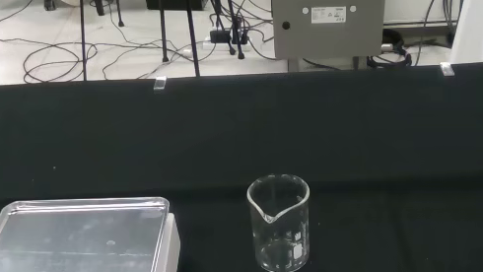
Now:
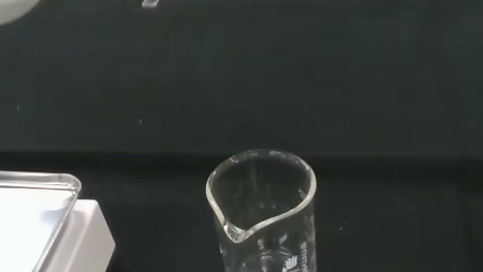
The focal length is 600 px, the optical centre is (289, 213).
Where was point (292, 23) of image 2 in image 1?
[264, 97]
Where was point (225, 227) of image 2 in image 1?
[262, 215]
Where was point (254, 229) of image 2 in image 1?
[279, 215]
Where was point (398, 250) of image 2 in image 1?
[355, 232]
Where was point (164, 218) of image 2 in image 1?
[206, 226]
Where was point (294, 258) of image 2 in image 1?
[298, 233]
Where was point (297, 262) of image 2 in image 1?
[300, 236]
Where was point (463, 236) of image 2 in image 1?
[393, 221]
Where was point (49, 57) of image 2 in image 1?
[97, 130]
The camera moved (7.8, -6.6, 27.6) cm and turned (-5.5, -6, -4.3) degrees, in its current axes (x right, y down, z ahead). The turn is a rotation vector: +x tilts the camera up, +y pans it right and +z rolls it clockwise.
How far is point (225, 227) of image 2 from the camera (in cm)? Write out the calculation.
Match in image 1: (262, 215)
Lens distortion: small
With the camera's turn undone = (262, 215) rotated by (5.5, 6, 4.3) degrees = (327, 158)
Parallax in x = 327 − 225 = 102 px
Pixels from centre = 327 − 289 = 38 px
Depth = (focal length × move right − pixels from centre × move ahead) / parallax = (600 × 7.8 − 38 × 27.6) / 102 = (4680 − 1048.8) / 102 = 3631.2 / 102 = 35.6 cm
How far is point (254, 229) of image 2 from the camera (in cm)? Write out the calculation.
Match in image 1: (279, 215)
Lens distortion: small
With the camera's turn undone = (279, 215) rotated by (5.5, 6, 4.3) degrees = (344, 159)
Parallax in x = 344 − 254 = 90 px
Pixels from centre = 344 − 289 = 55 px
Depth = (focal length × move right − pixels from centre × move ahead) / parallax = (600 × 7.8 − 55 × 27.6) / 90 = (4680 − 1518) / 90 = 3162 / 90 = 35.1 cm
